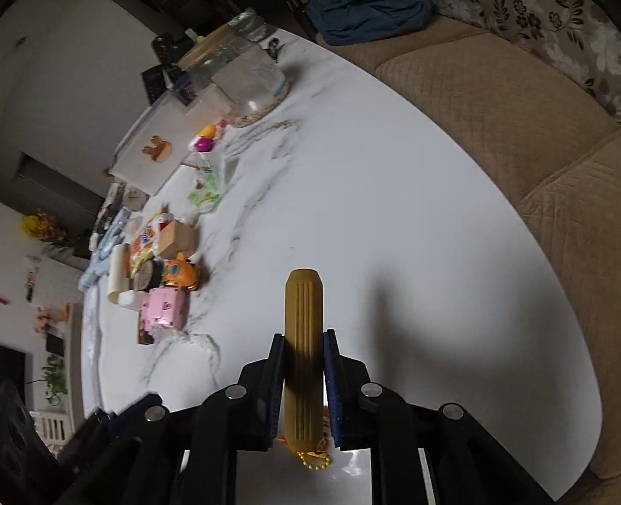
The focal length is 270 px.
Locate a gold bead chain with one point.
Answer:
(314, 459)

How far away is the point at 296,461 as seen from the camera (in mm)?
149

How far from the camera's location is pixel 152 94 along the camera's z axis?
0.38 metres

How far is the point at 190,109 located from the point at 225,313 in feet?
1.16

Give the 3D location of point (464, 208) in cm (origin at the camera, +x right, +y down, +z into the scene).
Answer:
(11.0, -3.3, 16.6)

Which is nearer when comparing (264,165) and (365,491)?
(365,491)

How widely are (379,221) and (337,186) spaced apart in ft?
0.18

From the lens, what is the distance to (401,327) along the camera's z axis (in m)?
0.16

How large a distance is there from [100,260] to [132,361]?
27.5 centimetres

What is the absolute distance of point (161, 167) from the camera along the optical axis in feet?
1.33

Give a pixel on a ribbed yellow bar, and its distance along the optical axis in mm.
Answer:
(302,322), 112 mm

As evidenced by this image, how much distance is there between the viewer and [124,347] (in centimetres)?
31.2

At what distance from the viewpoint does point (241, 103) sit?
33.5cm

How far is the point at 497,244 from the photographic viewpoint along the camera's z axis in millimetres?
146

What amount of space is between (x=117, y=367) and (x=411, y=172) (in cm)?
46.8

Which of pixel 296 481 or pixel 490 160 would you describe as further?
pixel 490 160

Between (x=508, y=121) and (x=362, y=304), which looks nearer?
(x=362, y=304)

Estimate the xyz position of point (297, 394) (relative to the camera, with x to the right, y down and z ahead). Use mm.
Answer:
(-5, 59, 101)

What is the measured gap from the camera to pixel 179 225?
0.28 m
